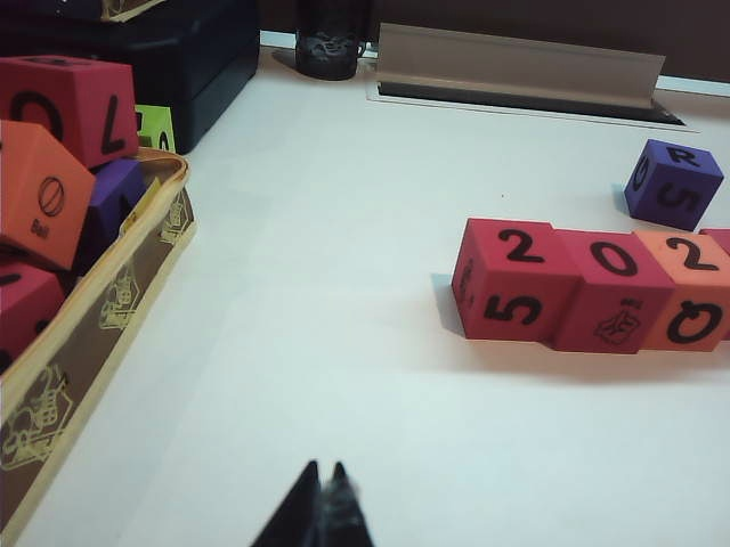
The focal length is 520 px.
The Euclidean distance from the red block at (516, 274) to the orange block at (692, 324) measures 114 mm.
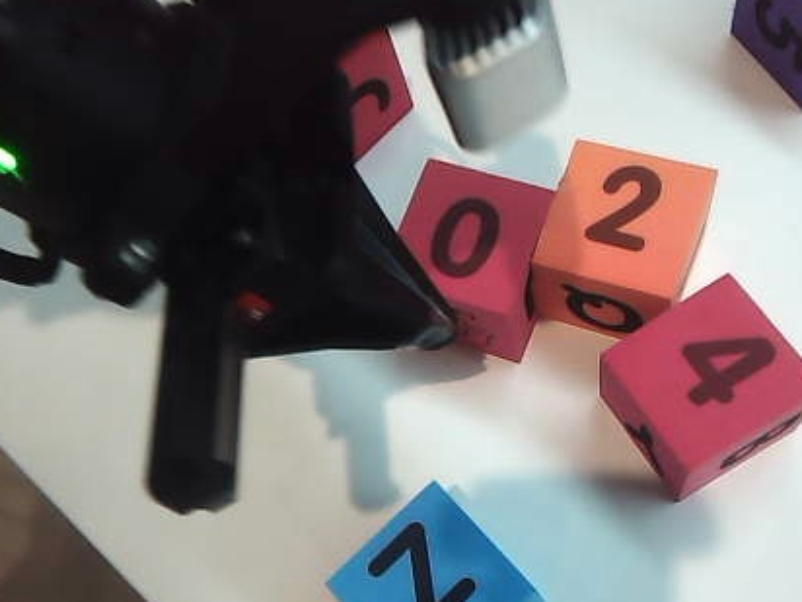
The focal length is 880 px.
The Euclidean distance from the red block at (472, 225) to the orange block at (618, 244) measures 53 mm.
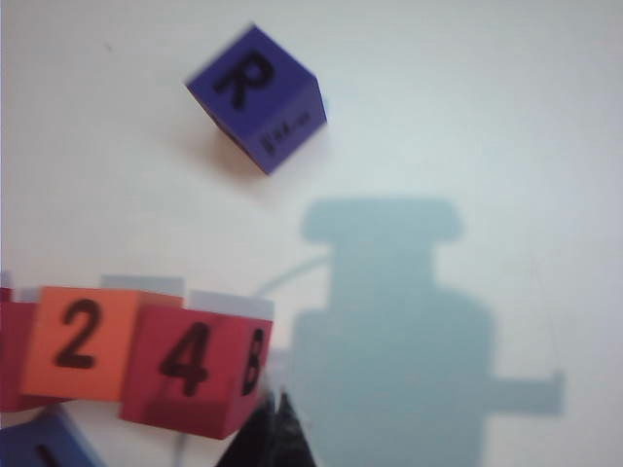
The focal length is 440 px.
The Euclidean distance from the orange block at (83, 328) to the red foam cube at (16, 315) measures 38 mm.
